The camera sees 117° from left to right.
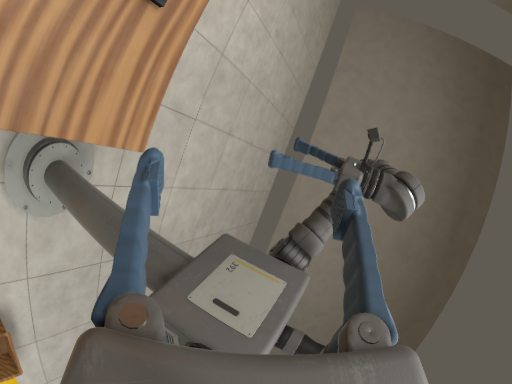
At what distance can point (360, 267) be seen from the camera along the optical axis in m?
0.10

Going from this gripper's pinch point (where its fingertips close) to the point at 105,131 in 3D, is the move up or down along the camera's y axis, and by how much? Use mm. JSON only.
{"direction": "up", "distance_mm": 115}

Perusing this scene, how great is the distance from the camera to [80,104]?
0.36 m

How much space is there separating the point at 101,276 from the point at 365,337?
201.8 cm

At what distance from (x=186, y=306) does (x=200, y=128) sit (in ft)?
5.87

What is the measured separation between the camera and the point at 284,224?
5954mm

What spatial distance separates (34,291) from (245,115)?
2.49 meters

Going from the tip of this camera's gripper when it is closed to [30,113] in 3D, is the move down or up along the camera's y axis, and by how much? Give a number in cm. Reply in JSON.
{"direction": "up", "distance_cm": 12.0}

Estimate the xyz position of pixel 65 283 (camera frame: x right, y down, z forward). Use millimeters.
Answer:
(-1283, 616, 1262)

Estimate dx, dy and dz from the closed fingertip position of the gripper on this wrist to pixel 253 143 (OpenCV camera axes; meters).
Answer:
(-0.028, -0.597, 2.900)

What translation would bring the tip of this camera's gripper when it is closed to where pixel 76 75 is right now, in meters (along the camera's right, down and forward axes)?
(-0.309, -0.195, 0.146)

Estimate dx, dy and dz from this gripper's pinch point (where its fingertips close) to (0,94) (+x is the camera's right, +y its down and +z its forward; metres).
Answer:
(-0.379, -0.138, 0.034)

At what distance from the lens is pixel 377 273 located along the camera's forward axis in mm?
99

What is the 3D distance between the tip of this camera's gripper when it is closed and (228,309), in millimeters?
390

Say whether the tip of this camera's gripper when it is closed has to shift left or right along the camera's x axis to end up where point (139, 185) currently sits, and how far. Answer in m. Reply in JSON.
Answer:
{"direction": "left", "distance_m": 0.061}

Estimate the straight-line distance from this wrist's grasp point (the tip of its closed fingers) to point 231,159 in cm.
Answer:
260.2

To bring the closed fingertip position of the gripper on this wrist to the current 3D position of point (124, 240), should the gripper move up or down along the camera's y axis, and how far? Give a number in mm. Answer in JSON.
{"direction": "down", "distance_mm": 27}

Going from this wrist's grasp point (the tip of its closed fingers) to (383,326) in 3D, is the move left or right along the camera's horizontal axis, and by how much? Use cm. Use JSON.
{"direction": "right", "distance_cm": 4.8}

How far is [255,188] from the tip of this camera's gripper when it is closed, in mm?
3567

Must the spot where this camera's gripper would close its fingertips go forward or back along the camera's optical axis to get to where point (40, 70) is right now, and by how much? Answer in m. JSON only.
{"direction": "forward", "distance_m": 0.081}
